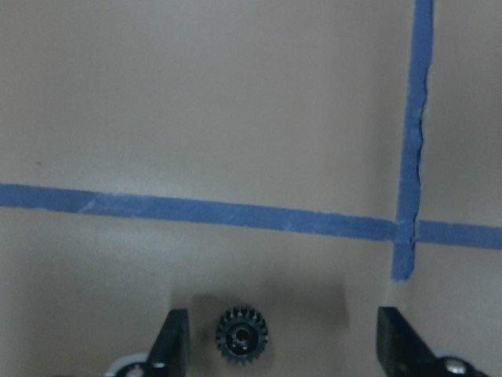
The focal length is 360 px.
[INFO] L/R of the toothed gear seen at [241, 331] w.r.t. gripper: left
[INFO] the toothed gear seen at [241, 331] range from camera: 15.5 centimeters
